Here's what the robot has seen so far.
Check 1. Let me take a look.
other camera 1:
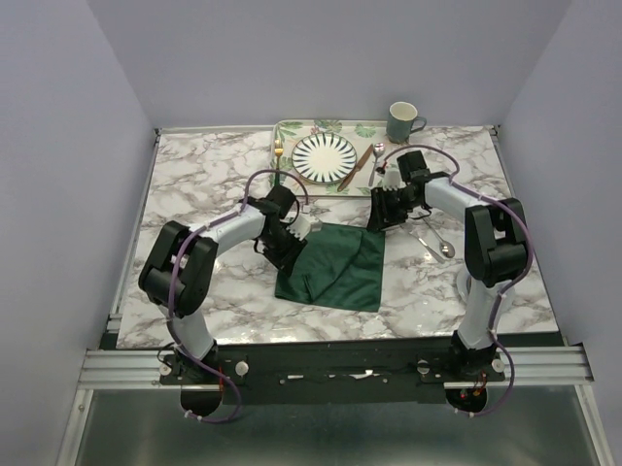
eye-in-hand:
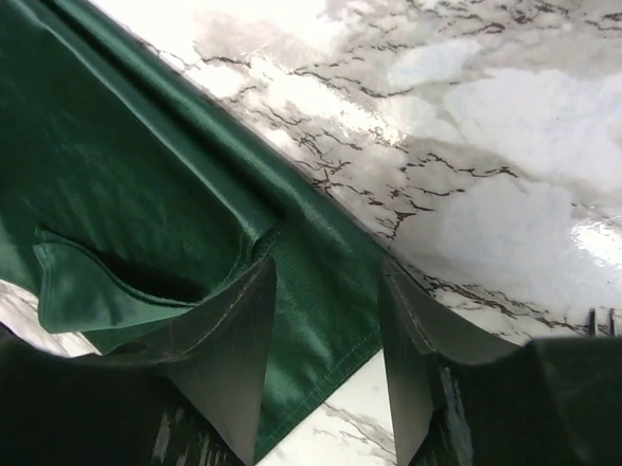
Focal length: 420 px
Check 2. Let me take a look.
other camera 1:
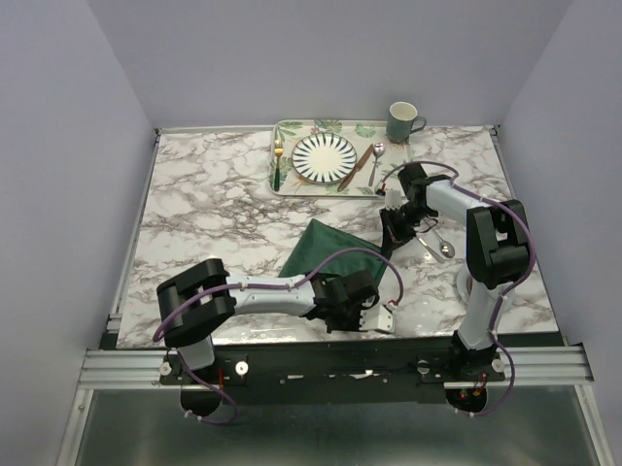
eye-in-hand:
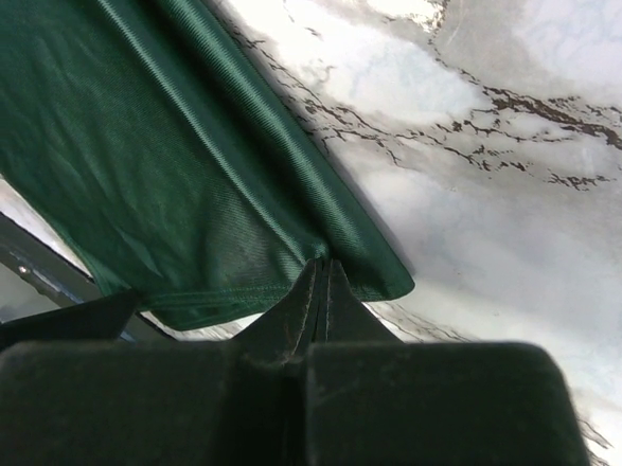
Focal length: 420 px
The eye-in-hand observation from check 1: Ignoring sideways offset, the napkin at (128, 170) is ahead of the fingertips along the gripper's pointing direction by 71 millimeters.
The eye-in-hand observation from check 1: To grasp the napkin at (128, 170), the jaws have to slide left.
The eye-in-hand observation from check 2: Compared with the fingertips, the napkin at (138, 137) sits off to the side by 81 millimeters to the left.
